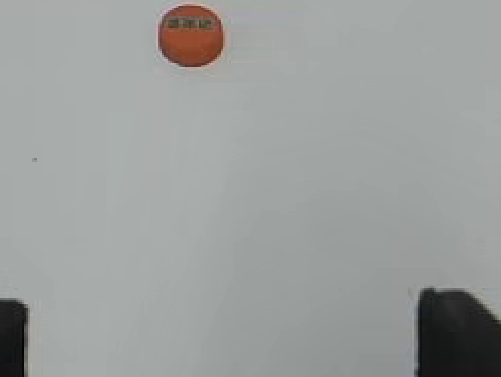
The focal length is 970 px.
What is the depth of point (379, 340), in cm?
36.5
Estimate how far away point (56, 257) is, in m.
0.379
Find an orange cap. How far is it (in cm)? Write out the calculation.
Position in the image: (190, 32)
Edge pixels: (191, 4), (191, 66)
Span in pixels = 66 − 4 = 62 px
Real span ≈ 2.9 cm
Distance from the camera = focal length × real span / span in pixels = 970 × 2.9 / 62 = 45.4 cm
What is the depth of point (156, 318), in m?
0.366
